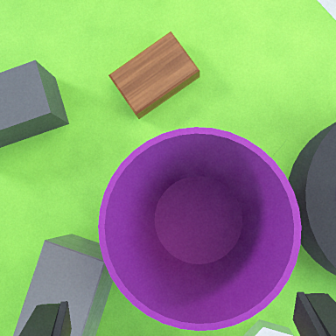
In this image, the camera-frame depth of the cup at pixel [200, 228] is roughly 26.3 centimetres.
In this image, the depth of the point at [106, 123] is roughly 27.8 centimetres.
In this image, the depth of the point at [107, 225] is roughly 18.7 centimetres.
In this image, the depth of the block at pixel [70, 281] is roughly 22.0 centimetres.
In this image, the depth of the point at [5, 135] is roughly 25.9 centimetres.
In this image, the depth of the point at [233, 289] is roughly 20.4 centimetres.
